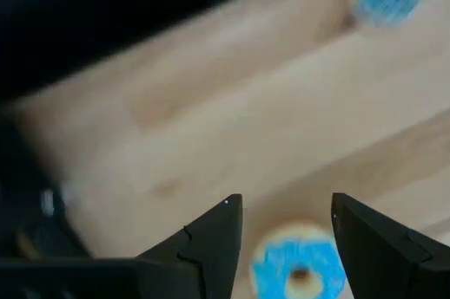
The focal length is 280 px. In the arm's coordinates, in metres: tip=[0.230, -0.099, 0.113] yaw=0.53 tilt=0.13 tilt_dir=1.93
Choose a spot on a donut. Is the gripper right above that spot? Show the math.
Donut: pixel (298, 275)
Going straight down, the gripper lands at: (272, 148)
Gap right in the image: about 0.020 m
Gap up in the image: about -0.106 m
Image right, in the arm's axes = (cos(yaw), sin(yaw)) = (cos(0.53), sin(0.53)) = (0.863, 0.506)
Image up, in the arm's axes = (-sin(yaw), cos(yaw)) = (-0.506, 0.863)
Move = gap right * image right + gap up * image up = 0.020 * (0.863, 0.506) + (-0.106) * (-0.506, 0.863) = (0.071, -0.081) m
Target = tip + move = (0.230, -0.099) + (0.071, -0.081) = (0.301, -0.180) m
Distance to move = sqrt(0.071^2 + (-0.081)^2) = 0.108 m
Lined up (within 0.02 m)? 0.108 >= 0.02, so no
